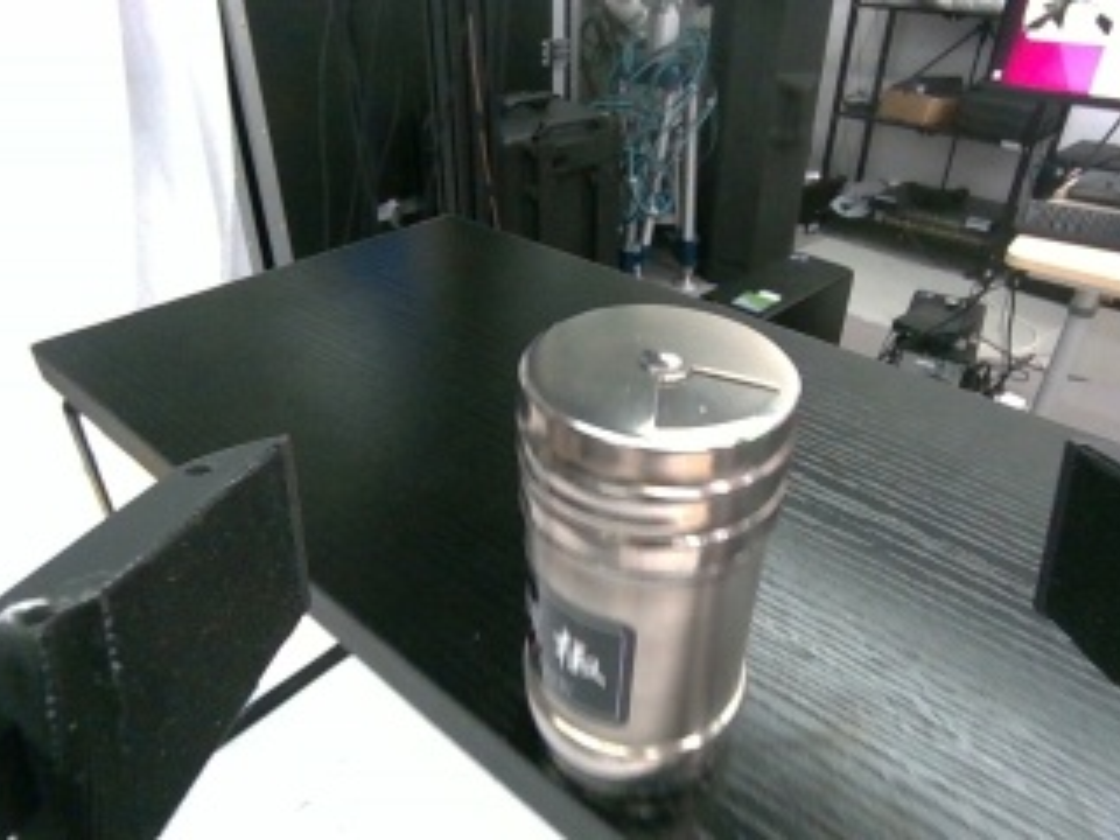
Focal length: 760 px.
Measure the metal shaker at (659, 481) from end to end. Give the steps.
Physical size ≈ 8.5 cm
Edges: (659, 306), (659, 789)
Size in the image = 789 − 306 = 483 px
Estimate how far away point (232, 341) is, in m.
0.28
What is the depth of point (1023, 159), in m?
2.38
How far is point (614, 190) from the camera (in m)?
2.13
